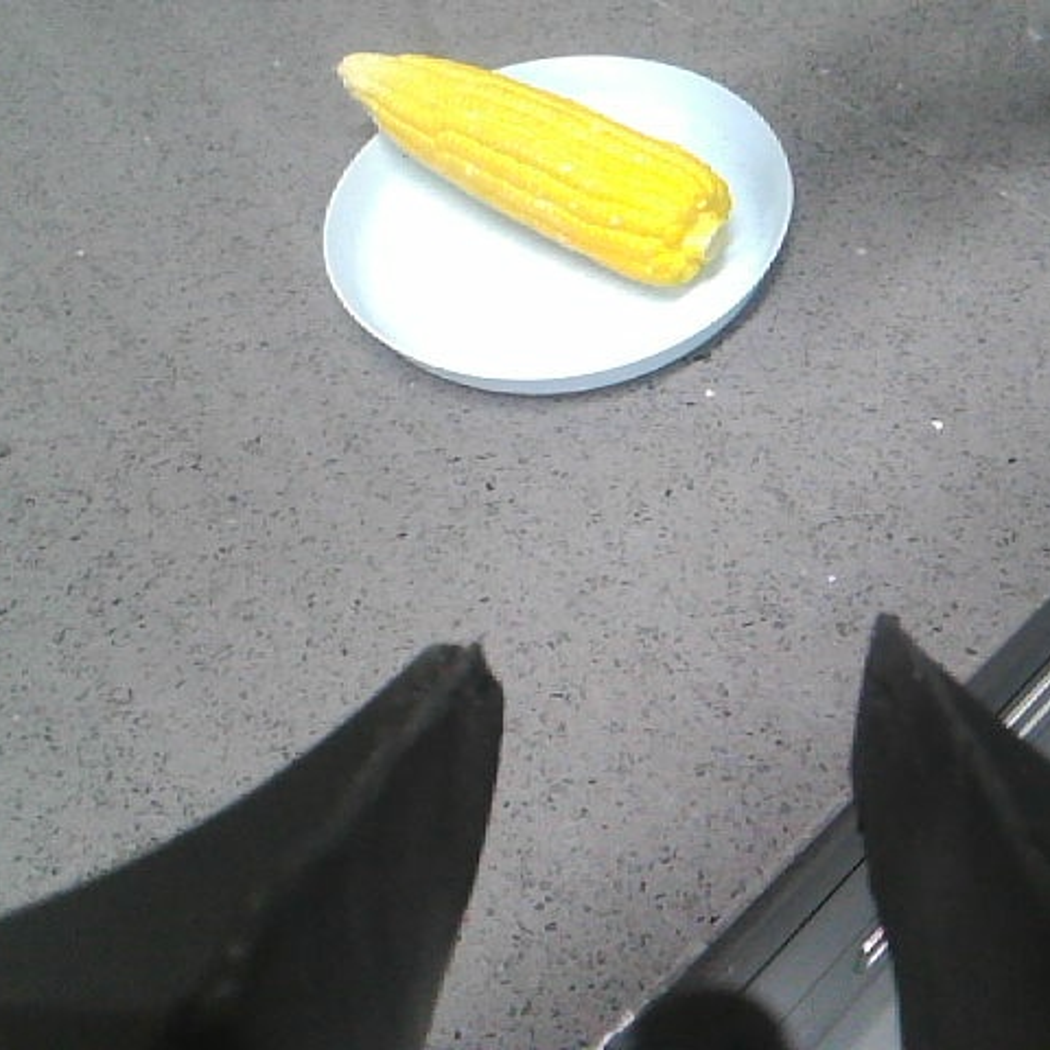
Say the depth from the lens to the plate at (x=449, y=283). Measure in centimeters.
around 42.0 cm
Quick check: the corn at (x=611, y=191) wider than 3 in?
no
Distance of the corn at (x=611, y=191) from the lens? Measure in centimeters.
around 38.4 cm
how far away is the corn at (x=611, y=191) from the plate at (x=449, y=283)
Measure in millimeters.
around 79 mm
